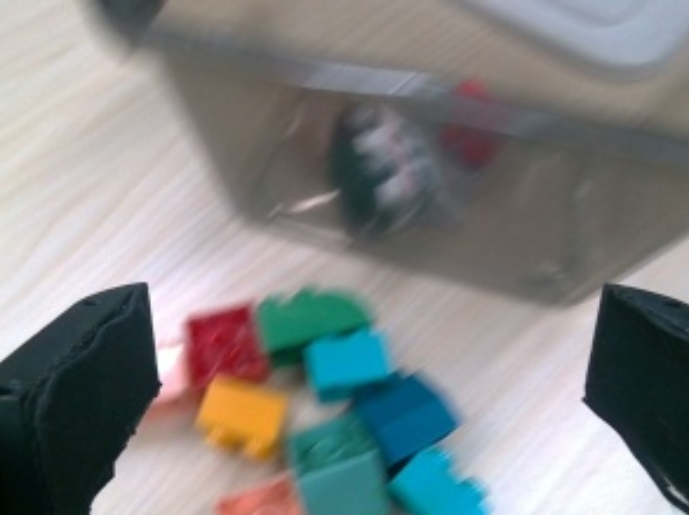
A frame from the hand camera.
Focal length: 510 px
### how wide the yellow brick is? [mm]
32

